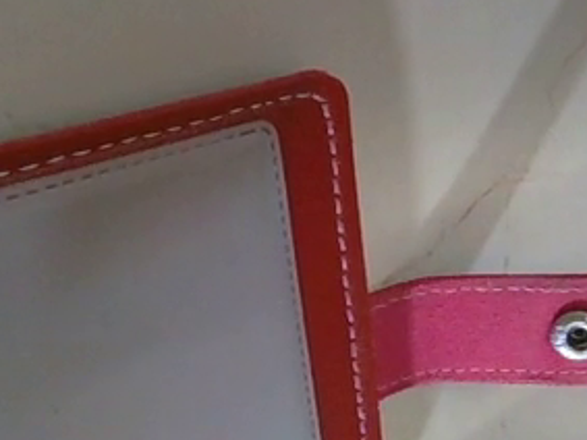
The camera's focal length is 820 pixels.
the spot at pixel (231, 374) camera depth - 4 in
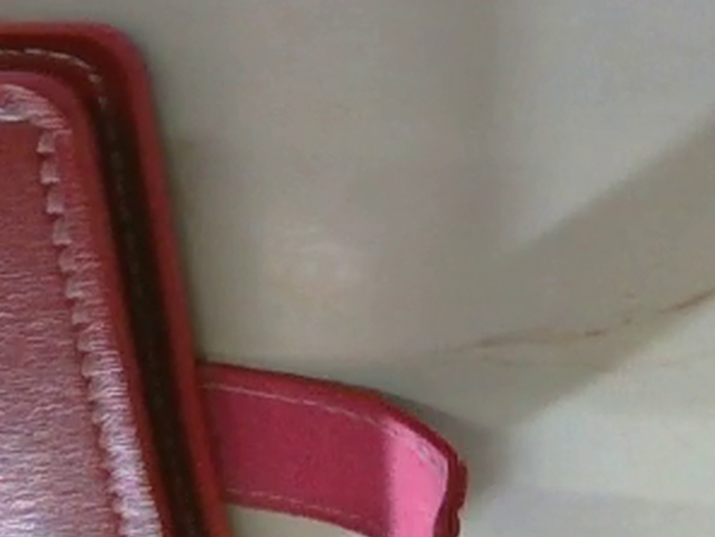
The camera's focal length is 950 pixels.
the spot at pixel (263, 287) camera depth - 4 in
